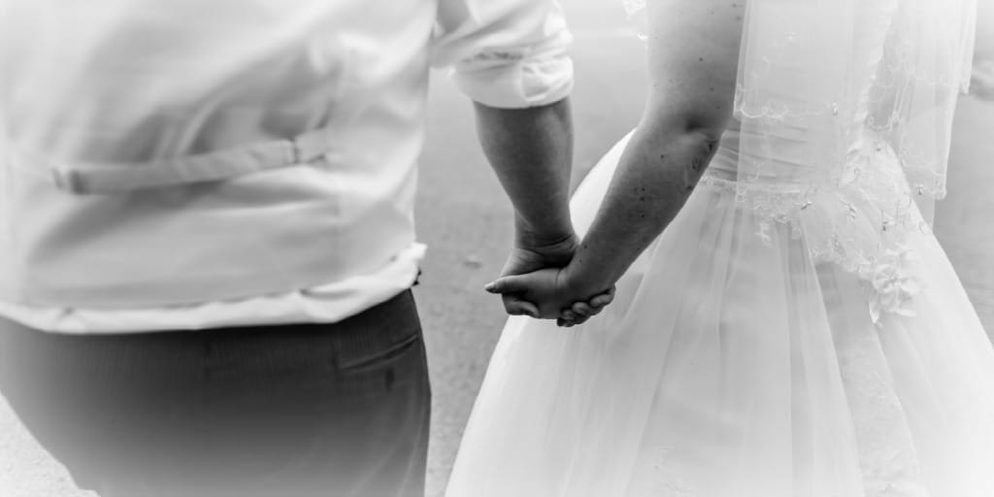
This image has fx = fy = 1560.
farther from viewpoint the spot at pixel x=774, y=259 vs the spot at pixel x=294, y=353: The spot at pixel x=774, y=259
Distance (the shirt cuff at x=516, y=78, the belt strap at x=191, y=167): 40 cm
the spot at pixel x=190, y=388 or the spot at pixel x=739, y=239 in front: The spot at pixel x=190, y=388
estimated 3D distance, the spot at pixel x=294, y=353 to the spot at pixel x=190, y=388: 11 cm
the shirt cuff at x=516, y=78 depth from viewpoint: 175 cm
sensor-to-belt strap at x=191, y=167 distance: 154 cm
